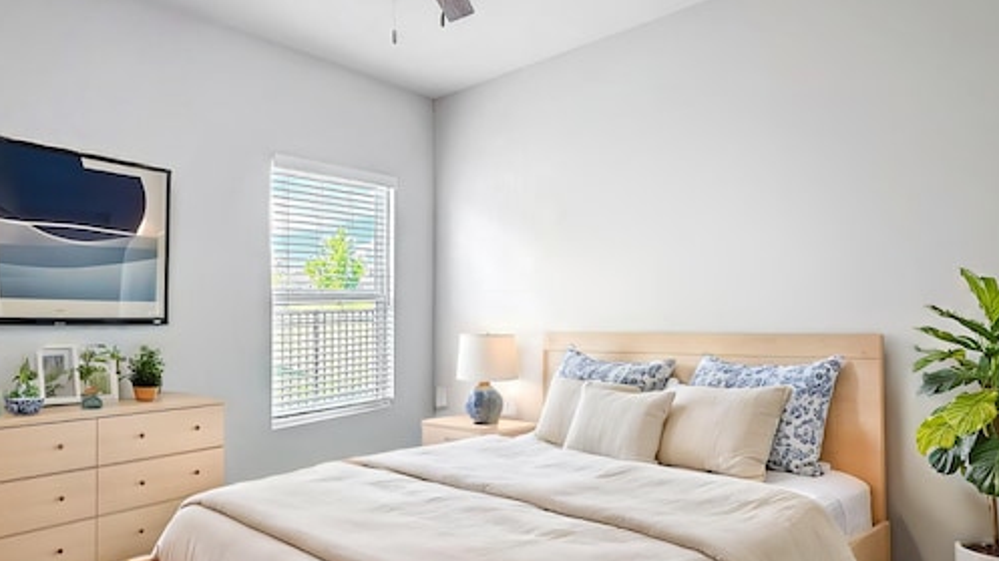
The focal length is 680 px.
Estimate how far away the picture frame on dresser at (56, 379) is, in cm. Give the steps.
Edges: (58, 345), (58, 404)
Physical size: about 25.8 cm
Size in the image = 404 - 345 = 59 px
Depth = focal length * physical size / size in the image = 680 * 25.8 / 59 = 297.4 cm
